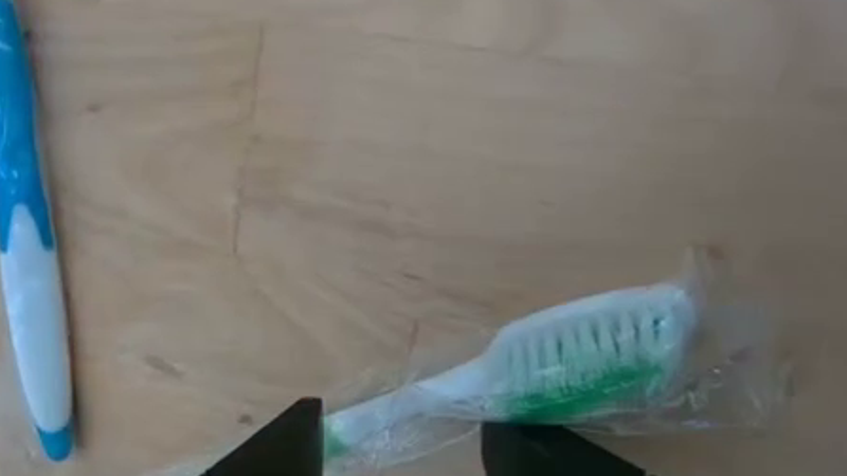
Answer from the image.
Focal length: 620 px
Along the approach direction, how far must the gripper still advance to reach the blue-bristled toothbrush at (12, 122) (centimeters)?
It's 1.8 cm.
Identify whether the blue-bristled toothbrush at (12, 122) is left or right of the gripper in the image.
Pretty sure it's left.
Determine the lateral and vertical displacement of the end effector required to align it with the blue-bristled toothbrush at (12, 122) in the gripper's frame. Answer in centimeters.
The gripper should go 7.0 cm to the left and 5.0 cm up.
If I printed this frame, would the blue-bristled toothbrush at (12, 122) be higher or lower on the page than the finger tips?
In the frame, the blue-bristled toothbrush at (12, 122) appears higher than the finger tips.
